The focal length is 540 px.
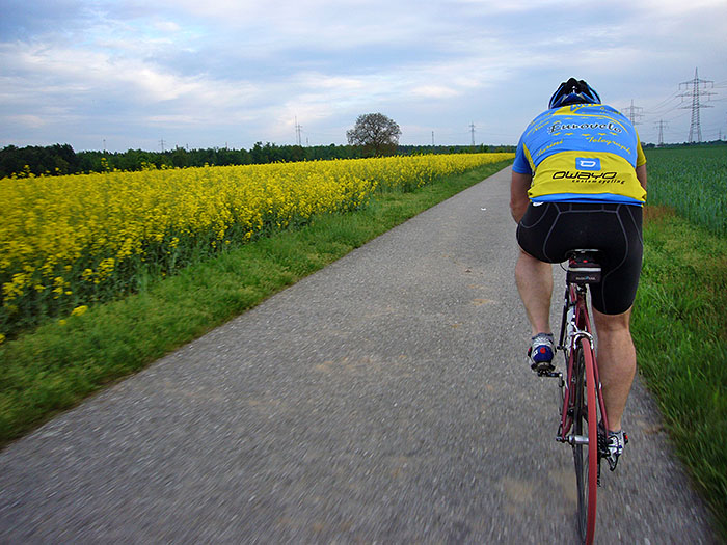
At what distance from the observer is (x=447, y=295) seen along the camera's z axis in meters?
5.86

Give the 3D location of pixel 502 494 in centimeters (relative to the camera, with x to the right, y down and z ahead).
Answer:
(62, 99, 242)

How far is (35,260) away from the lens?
5391 mm

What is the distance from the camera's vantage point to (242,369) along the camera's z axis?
13.0ft

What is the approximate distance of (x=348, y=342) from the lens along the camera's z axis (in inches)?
176

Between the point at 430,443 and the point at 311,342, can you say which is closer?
the point at 430,443

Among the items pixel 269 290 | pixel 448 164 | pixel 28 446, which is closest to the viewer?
pixel 28 446

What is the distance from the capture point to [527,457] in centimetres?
272

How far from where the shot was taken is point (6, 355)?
3895 millimetres

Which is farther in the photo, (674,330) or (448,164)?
(448,164)

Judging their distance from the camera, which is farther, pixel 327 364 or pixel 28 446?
pixel 327 364

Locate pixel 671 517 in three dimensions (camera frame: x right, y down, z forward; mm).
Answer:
(1252, 997, 2205)

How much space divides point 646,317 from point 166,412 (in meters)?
3.84

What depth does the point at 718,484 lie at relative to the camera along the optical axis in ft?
7.63

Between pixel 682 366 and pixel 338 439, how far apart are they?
2.29 m

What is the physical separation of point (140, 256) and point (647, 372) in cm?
566

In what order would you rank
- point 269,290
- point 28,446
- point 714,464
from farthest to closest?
point 269,290 > point 28,446 > point 714,464

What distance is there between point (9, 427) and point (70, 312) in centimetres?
232

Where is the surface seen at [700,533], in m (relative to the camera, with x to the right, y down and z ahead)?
(1.31, 1.01, 2.11)

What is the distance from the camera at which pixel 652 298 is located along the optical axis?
520cm

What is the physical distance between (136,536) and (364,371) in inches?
76.7

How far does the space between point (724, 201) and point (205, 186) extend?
31.9 ft

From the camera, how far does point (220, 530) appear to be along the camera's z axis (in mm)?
2209
